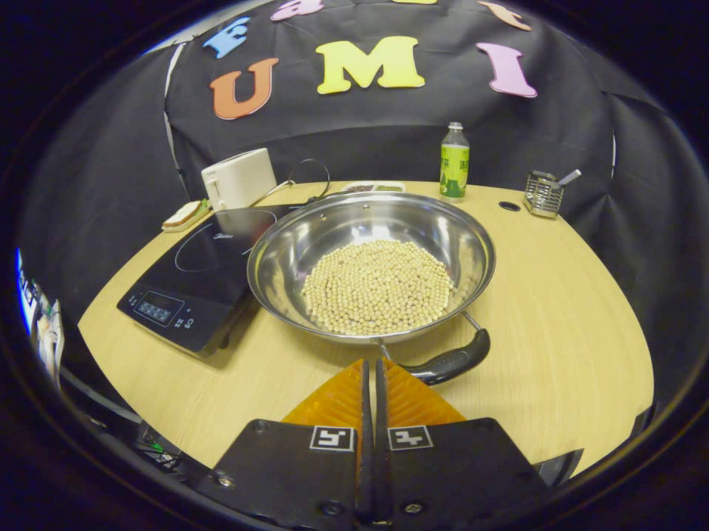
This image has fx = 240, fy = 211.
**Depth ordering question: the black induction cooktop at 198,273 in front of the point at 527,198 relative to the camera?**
Yes

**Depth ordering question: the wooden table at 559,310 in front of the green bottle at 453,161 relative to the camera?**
Yes

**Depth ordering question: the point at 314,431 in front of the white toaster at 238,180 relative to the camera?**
Yes

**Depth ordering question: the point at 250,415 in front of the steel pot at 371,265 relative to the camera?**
Yes

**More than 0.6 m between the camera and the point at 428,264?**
No

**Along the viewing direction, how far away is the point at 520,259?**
About 12.1 in

